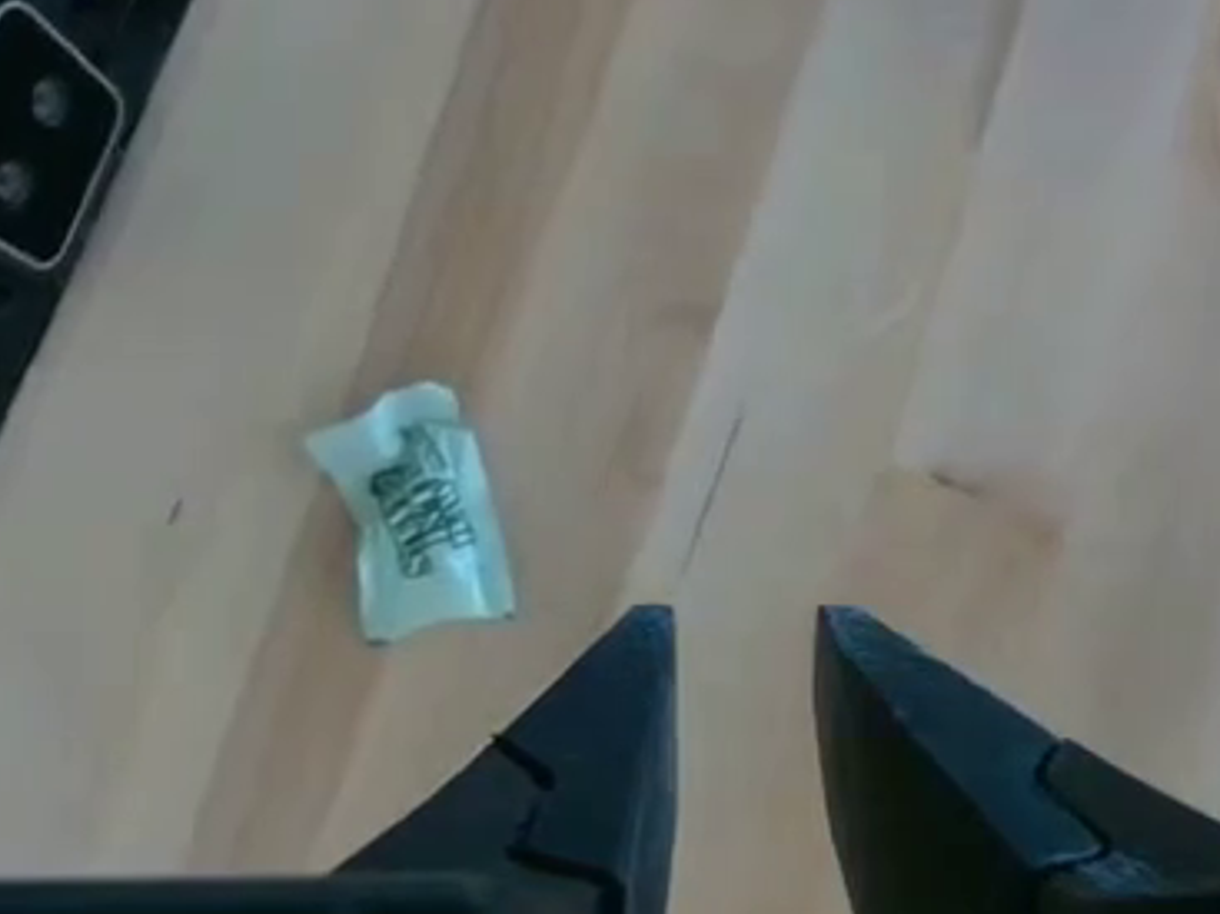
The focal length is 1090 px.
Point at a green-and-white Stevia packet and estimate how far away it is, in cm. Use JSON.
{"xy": [400, 466], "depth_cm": 23.1}
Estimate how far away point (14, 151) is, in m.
0.207
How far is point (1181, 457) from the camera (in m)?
0.247
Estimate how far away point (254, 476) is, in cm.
23.6
